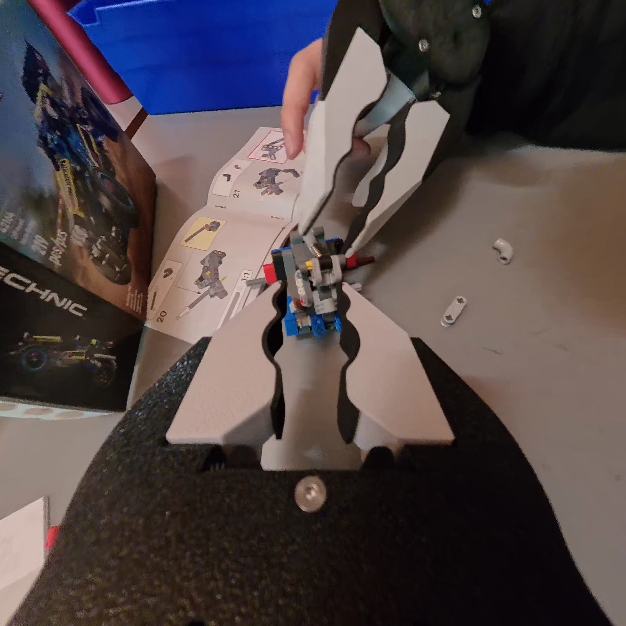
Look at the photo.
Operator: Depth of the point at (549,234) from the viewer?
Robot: 20.4 cm
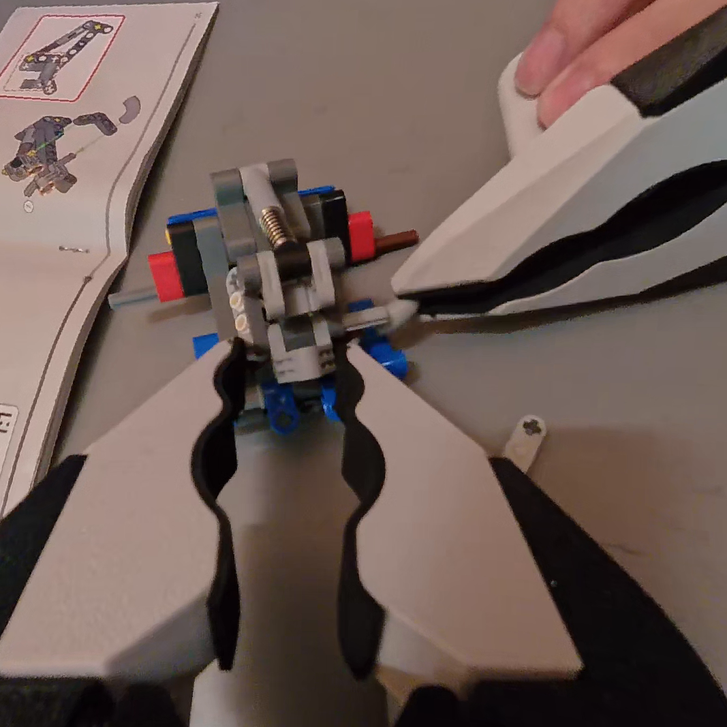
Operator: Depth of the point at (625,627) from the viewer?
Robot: 7.0 cm
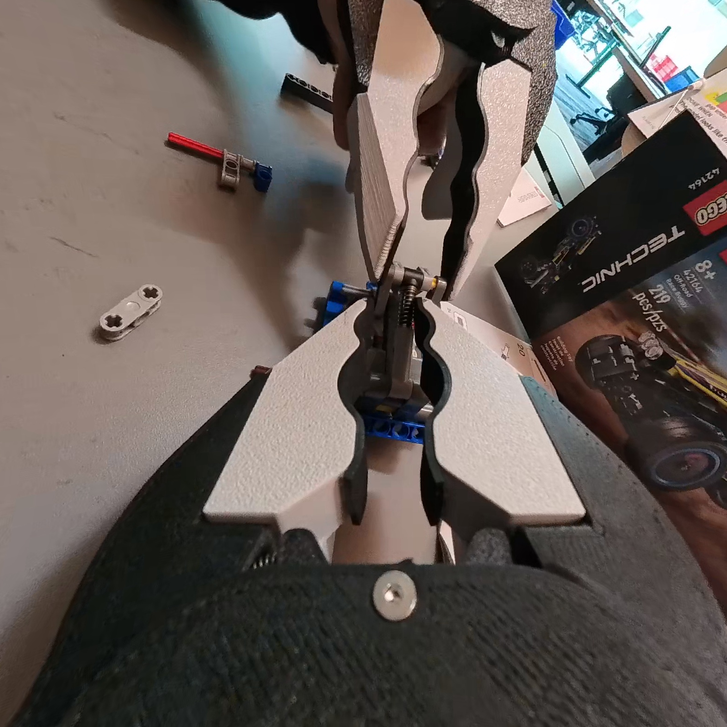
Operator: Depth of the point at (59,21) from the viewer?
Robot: 17.6 cm
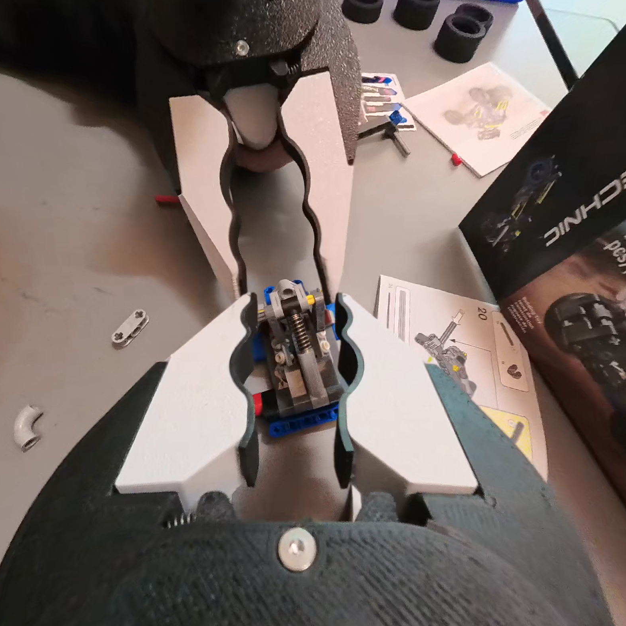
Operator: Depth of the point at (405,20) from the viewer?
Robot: 36.5 cm
